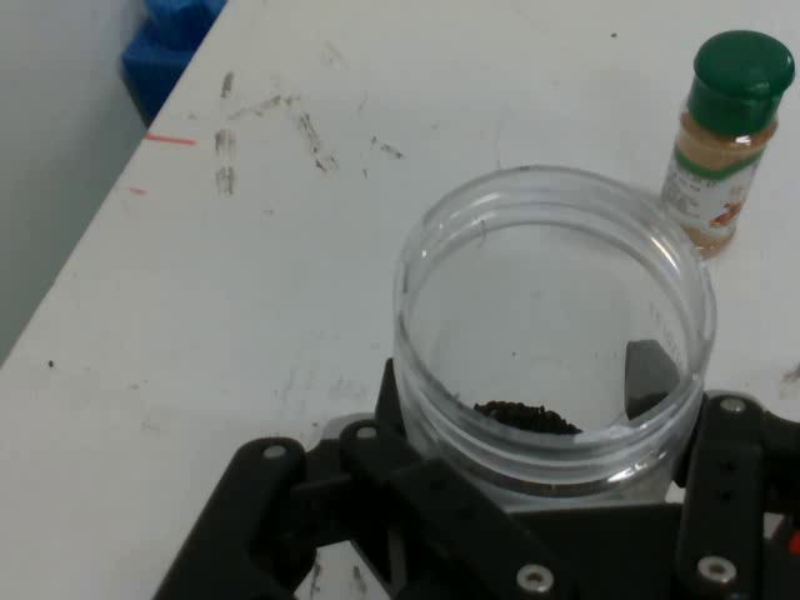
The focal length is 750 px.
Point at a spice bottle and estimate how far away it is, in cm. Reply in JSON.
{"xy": [743, 68], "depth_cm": 28.2}
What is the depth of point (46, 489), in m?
0.317
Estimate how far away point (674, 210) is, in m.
0.340
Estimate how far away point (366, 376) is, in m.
0.334
